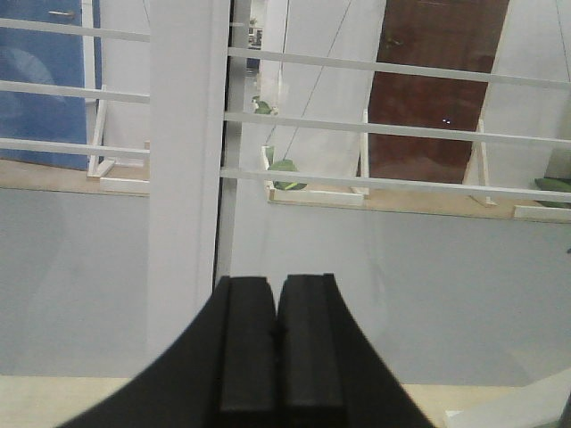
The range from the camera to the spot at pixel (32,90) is 19 inches.
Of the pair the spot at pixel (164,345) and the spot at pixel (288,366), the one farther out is the spot at pixel (164,345).
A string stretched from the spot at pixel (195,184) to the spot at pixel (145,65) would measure 5 inches.
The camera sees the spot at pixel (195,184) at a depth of 20 inches.
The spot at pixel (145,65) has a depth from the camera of 19 inches.
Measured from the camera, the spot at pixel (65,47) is 18 inches away.
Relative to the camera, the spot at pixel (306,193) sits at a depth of 21 inches.
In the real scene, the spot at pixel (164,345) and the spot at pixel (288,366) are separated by 21 inches, point to point.
